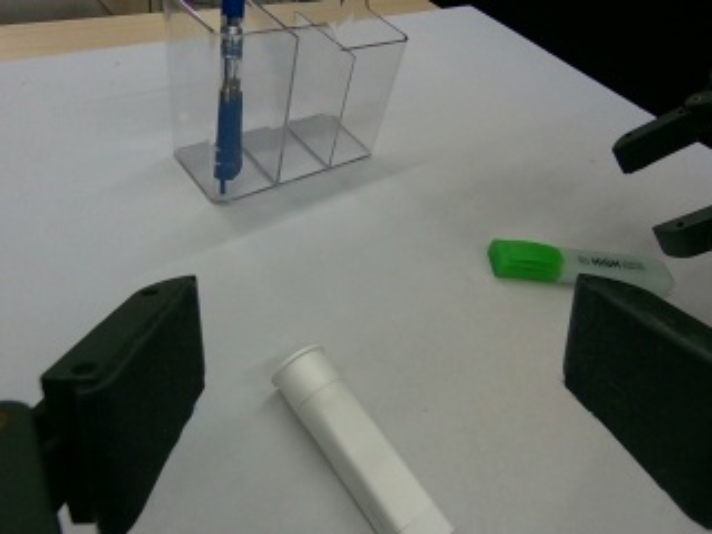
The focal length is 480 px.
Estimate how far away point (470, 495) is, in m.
0.199
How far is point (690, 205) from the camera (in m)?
0.396
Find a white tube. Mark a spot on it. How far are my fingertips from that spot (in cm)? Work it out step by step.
Where the fingertips would meet: pixel (390, 295), depth ≈ 11.2 cm
White tube: pixel (354, 443), depth ≈ 18.2 cm
Ahead = object depth − fingertip depth = 18.2 − 11.2 = 7.0 cm
Right of the fingertips ≈ -0.7 cm
Down from the fingertips ≈ 6.0 cm
Straight-line distance = √(ahead² + right² + down²) = √(7.0² + (-0.7)² + 6.0²) = 9.2 cm
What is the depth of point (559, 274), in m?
0.288
